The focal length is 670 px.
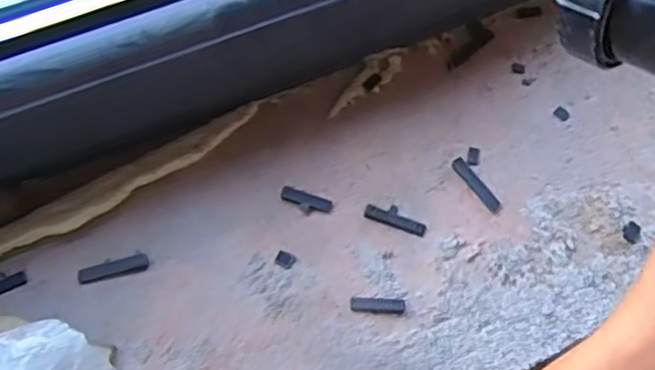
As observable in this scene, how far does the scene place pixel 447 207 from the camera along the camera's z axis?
439 millimetres

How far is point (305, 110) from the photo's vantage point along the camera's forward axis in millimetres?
463

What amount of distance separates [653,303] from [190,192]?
281 millimetres

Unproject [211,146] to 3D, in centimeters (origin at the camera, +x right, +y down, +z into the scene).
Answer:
(-7.7, -2.5, 44.4)

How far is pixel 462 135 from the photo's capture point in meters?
0.465

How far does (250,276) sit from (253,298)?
0.014m

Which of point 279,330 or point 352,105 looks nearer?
point 279,330

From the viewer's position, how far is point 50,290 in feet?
1.330

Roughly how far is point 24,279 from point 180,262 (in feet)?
0.311

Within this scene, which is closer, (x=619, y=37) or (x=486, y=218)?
(x=619, y=37)

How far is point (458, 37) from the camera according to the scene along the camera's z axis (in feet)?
1.609

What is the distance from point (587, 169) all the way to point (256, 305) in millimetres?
239

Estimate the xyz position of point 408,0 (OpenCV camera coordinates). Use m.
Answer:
(0.058, -0.133, 0.484)

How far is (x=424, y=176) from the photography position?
44.9 centimetres

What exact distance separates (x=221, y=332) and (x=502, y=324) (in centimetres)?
16.9

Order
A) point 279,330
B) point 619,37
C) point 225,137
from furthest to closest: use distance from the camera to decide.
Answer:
point 225,137, point 279,330, point 619,37

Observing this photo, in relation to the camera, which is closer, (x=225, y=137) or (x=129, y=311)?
(x=129, y=311)

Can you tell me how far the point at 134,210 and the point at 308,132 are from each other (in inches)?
4.92

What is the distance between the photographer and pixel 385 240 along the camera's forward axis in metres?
0.428

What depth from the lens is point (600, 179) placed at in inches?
17.83

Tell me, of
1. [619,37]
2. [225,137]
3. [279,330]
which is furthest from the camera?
[225,137]

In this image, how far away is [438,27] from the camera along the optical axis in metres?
0.491

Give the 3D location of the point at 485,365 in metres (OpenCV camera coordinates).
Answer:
(0.093, 0.106, 0.397)
